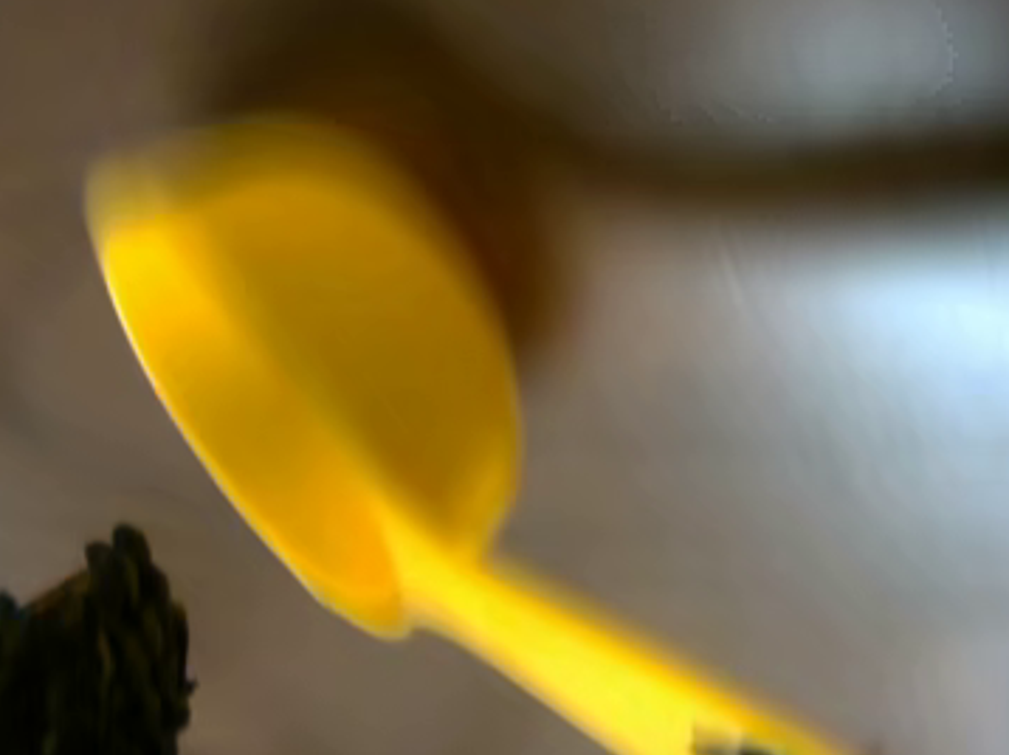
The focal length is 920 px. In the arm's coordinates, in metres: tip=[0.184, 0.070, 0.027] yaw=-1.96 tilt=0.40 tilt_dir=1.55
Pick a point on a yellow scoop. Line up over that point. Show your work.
Yellow scoop: at (288, 274)
Where the gripper would land: (710, 361)
Error right in the image: about -0.054 m
Error up in the image: about 0.015 m
Image right, in the arm's axes = (cos(yaw), sin(yaw)) = (cos(-1.96), sin(-1.96)) = (-0.379, -0.925)
Image up, in the arm's axes = (-sin(yaw), cos(yaw)) = (0.925, -0.379)
Move = error right * image right + error up * image up = -0.054 * (-0.379, -0.925) + 0.015 * (0.925, -0.379) = (0.034, 0.044) m
New position = tip + move = (0.184, 0.070) + (0.034, 0.044) = (0.218, 0.114) m
Length of the move = sqrt(0.034^2 + 0.044^2) = 0.056 m
Already lined up (within 0.02 m)? 0.056 >= 0.02, so no
